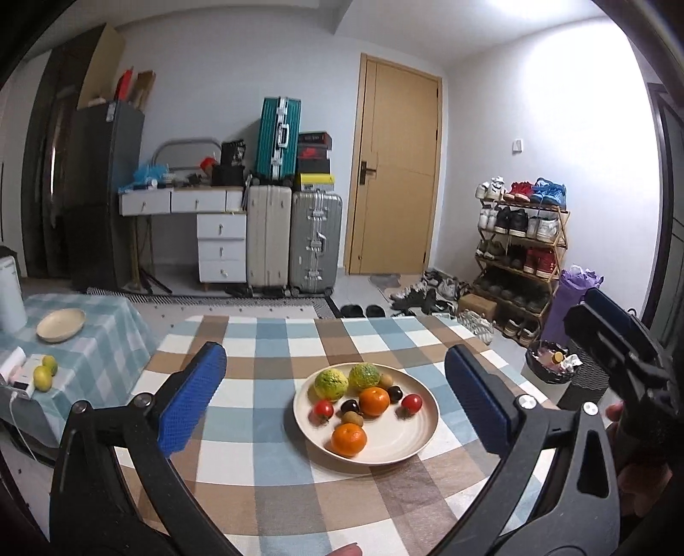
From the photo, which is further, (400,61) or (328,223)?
(400,61)

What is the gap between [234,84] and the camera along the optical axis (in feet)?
7.275

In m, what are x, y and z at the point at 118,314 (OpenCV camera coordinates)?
(-0.852, 0.181, 0.759)

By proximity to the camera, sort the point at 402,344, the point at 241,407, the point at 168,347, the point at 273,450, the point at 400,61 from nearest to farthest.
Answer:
the point at 273,450
the point at 241,407
the point at 168,347
the point at 402,344
the point at 400,61

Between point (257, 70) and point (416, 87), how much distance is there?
207.0 centimetres

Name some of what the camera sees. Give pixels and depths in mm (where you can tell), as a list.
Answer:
- checked tablecloth (265,342): 614 mm
- empty cream plate (60,326)
- side table (106,342)
- shoe rack (522,255): 1821 mm
- white container (8,294)
- bin (551,363): 779 mm

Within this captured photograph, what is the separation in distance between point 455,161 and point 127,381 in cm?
384.8

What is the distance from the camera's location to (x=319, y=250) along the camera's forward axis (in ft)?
7.192

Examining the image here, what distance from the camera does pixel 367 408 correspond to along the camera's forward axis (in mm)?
394

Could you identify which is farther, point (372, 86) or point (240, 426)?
point (372, 86)

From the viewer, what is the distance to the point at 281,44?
7.227 ft

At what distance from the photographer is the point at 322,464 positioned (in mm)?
302

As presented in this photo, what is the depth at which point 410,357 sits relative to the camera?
1.972 feet

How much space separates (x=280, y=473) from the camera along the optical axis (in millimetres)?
277

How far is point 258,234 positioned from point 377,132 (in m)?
1.971

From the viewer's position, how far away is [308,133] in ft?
6.995

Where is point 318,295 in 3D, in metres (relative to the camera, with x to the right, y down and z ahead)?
(-0.151, 0.245, 2.323)

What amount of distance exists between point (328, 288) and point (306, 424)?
197.2 centimetres
